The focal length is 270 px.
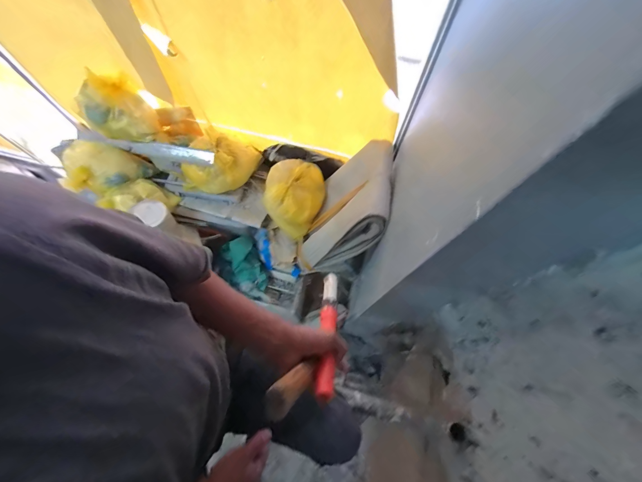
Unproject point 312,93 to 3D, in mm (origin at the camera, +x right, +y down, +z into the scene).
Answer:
(-34, -605, 1131)

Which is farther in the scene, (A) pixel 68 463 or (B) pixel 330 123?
(B) pixel 330 123

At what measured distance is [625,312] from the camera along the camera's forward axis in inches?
12.97

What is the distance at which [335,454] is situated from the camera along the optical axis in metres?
0.560

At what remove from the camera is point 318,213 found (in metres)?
1.301

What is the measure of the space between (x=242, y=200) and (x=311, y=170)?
412mm

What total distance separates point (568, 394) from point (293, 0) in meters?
1.112

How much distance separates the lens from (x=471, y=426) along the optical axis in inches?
22.51

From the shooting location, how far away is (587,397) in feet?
1.177

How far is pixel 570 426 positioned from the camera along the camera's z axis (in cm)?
37.0

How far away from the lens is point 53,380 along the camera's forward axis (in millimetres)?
118

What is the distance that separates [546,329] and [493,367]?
0.165 metres

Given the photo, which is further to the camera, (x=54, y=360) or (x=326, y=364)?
(x=326, y=364)

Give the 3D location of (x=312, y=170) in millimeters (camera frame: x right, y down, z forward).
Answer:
(-40, -324, 1255)

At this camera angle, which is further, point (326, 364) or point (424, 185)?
point (424, 185)

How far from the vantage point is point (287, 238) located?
1.400m

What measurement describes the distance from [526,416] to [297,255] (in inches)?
43.48

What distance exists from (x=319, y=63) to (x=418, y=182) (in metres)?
0.572

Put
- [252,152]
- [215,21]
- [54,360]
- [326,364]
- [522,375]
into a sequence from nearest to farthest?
[54,360] < [326,364] < [522,375] < [215,21] < [252,152]

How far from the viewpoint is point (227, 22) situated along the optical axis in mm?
970

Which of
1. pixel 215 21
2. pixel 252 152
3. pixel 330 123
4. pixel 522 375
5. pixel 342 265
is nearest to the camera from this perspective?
pixel 522 375

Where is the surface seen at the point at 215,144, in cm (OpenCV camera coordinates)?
(-49.5, -45.3, 129.3)

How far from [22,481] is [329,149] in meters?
1.304
